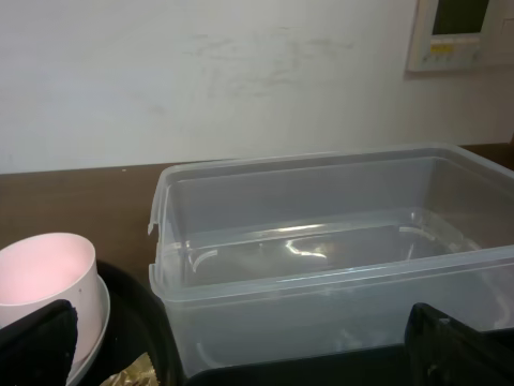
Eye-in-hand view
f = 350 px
Suppose the picture is shown in a mirror. Does the pink cup at pixel 41,271 then appear on the right?

Yes.

If the black tray at pixel 138,330 were slid sideways to the farther side edge of the photo, which edge would it reach, left or right?

Right.

